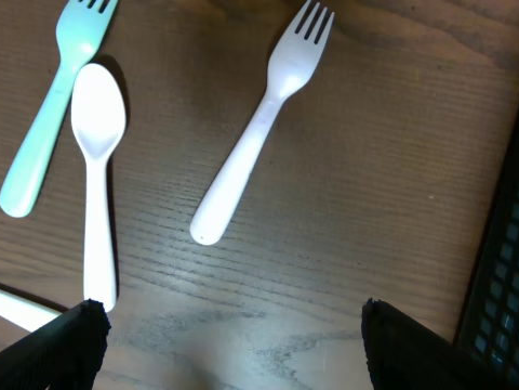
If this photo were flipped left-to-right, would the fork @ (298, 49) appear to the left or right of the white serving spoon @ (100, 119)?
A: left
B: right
A
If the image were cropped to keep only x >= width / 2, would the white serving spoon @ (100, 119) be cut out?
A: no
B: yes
B
